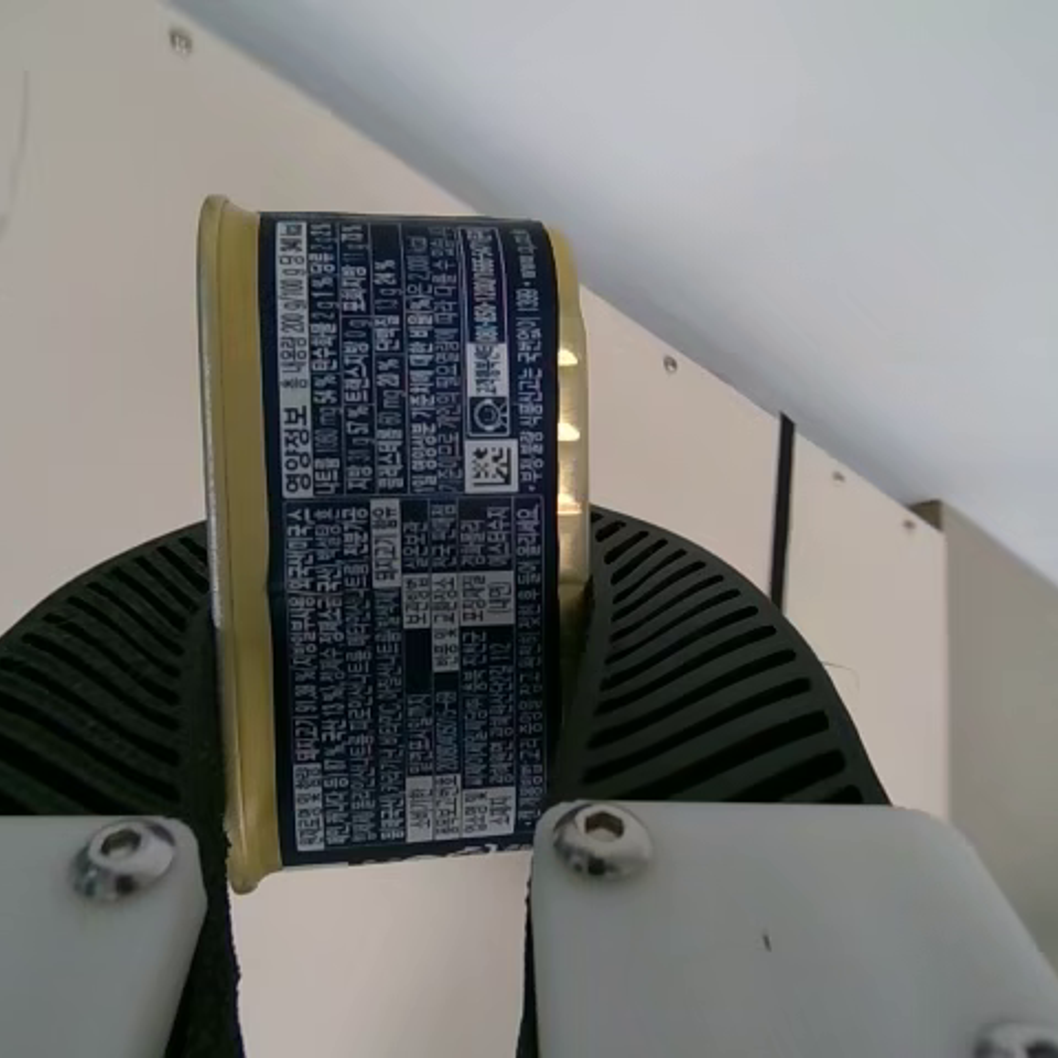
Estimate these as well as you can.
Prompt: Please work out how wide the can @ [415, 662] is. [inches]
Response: 1.8

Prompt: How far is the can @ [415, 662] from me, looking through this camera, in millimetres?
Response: 106

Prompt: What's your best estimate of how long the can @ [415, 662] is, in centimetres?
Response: 8.0

